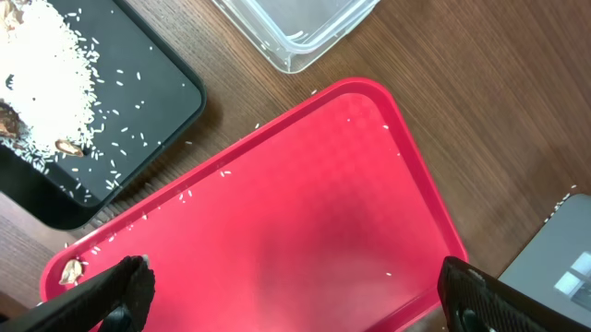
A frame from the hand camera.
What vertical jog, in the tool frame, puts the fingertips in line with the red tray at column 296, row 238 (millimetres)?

It's 151 millimetres down.

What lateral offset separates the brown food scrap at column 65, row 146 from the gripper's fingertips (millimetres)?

Close to 221 millimetres to the left.

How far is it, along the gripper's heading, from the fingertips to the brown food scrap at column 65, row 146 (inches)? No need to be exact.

About 8 inches.

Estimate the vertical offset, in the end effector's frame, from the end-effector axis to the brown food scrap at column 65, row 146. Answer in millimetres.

Shift 35 millimetres down.

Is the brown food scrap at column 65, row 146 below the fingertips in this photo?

No.

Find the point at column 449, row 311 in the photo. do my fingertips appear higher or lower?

The fingertips are higher in the photo.

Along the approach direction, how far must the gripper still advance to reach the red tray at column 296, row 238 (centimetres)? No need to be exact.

20 centimetres along the approach axis.

